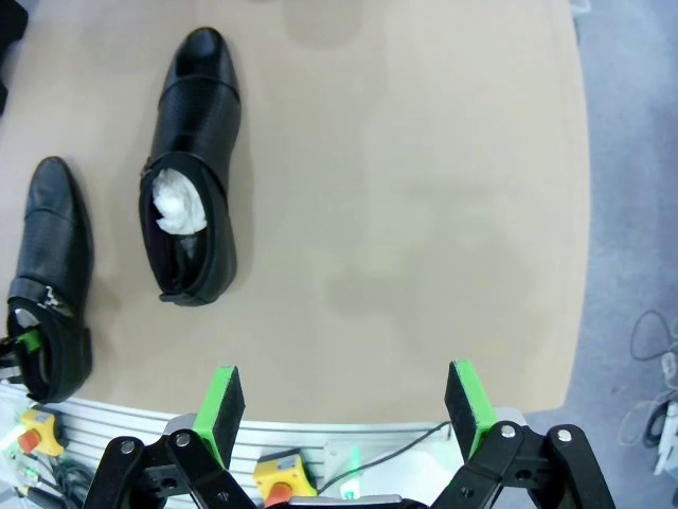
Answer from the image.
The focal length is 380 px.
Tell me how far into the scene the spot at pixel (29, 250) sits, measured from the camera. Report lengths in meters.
0.318
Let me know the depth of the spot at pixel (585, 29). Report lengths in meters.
1.152
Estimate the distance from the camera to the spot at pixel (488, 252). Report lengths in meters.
0.379
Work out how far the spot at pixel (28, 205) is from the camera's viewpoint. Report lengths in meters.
0.337
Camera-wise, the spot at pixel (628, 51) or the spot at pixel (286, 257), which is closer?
spot at pixel (286, 257)
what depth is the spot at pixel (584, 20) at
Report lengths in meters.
1.146
